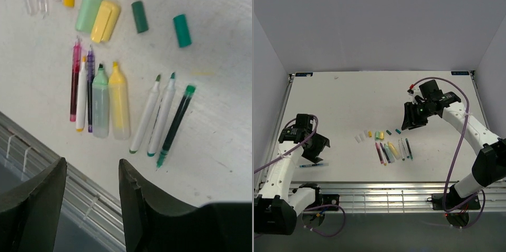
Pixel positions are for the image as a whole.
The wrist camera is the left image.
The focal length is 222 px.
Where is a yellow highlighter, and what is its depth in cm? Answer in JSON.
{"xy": [118, 101], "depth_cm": 28.5}
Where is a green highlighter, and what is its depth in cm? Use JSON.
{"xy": [100, 101], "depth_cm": 29.8}
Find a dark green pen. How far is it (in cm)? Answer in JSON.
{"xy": [175, 125], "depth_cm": 26.7}
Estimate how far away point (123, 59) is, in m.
0.27
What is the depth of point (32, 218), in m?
0.08
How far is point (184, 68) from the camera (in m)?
0.24
